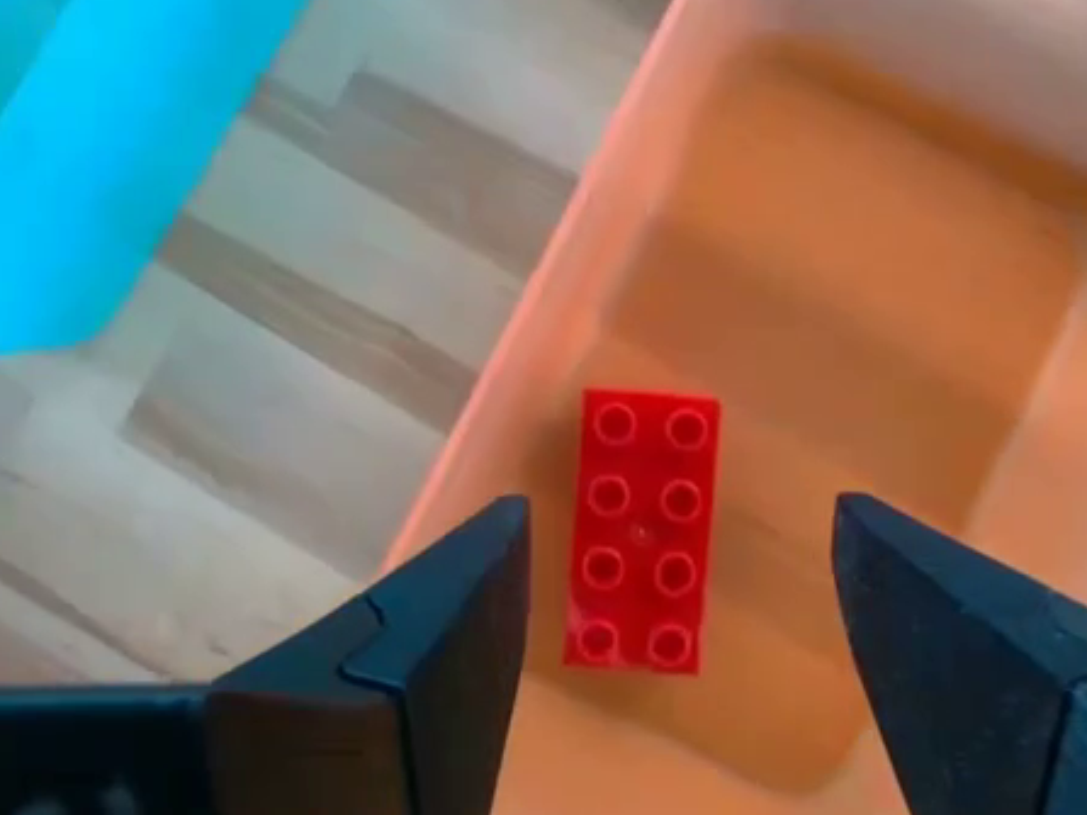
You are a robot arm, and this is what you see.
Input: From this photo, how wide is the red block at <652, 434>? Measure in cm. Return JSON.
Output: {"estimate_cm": 3.0}
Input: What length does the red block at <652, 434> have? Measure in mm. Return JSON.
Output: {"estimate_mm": 61}
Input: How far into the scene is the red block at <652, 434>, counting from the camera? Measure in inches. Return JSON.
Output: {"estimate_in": 7.0}
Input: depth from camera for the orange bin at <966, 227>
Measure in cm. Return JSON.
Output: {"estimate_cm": 20.2}
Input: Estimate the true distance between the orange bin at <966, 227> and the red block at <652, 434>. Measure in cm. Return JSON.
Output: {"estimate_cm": 9.9}
